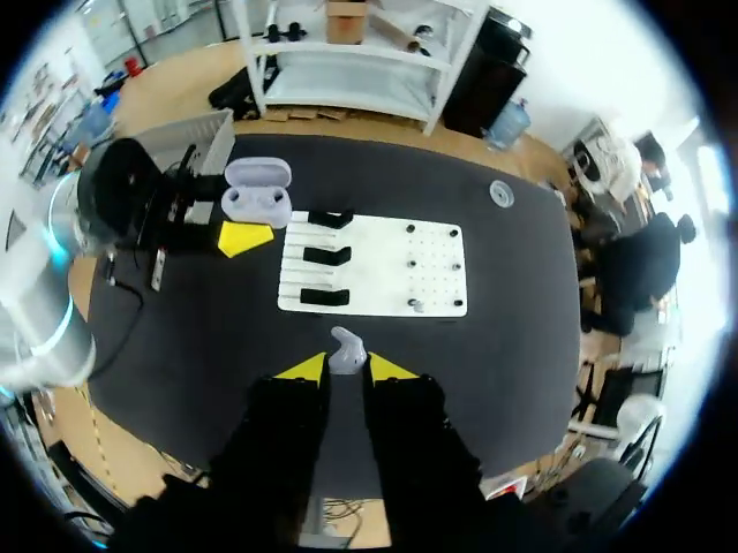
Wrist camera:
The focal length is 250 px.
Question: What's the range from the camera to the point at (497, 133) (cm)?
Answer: Approx. 137.2 centimetres

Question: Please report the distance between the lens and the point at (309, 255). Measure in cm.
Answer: Approx. 34.4 centimetres

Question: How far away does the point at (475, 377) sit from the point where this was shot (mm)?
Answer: Approx. 348 millimetres

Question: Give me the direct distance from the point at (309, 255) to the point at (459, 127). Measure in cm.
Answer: Approx. 170.1 centimetres

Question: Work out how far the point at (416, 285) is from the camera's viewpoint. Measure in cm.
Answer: Approx. 37.1 centimetres

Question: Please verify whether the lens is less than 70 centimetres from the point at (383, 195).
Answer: Yes

